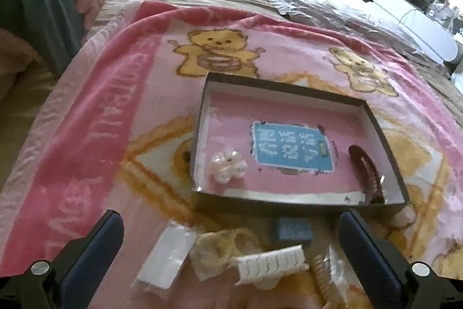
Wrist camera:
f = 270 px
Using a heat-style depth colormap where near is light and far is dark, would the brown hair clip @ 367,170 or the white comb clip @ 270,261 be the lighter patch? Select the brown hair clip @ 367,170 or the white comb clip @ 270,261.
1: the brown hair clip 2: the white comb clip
2
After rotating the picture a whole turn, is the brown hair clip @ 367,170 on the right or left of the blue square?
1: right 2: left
1
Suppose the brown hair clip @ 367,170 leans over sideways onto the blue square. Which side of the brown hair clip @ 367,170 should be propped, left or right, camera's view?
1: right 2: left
2
